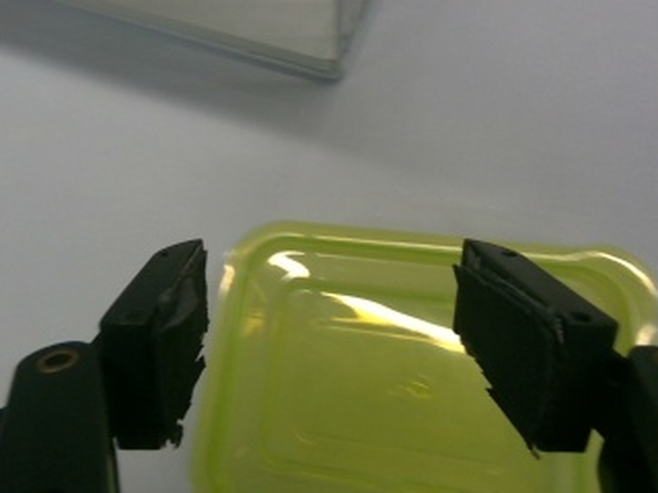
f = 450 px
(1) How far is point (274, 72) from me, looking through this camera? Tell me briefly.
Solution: 0.26 metres or so.
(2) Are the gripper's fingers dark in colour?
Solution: Yes, they are black.
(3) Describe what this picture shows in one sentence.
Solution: A black two-fingered gripper is open above a shiny, translucent lime-green rectangular container or lid on a pale surface, with part of a clear or whitish object at the top edge.
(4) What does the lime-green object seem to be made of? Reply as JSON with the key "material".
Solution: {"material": "plastic"}
